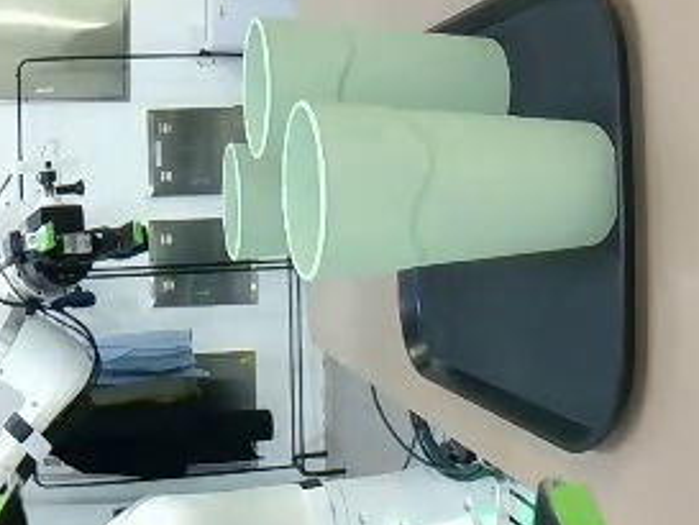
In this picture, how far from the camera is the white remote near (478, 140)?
Can't see any white remote.
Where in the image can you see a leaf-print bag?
Can't see any leaf-print bag.
Find any cups. Give the pixel, then the depth in inches.
(454, 188), 16.8 inches
Can you tell how far the spot at (203, 339) is from the camera?
170.0 inches.
From this vantage point, how far off is the tray near (567, 354)?
20.1 inches.
Quick sanity check: the spot at (400, 482) more than 90 inches out from the camera? Write 1 for yes and 0 for no.
0
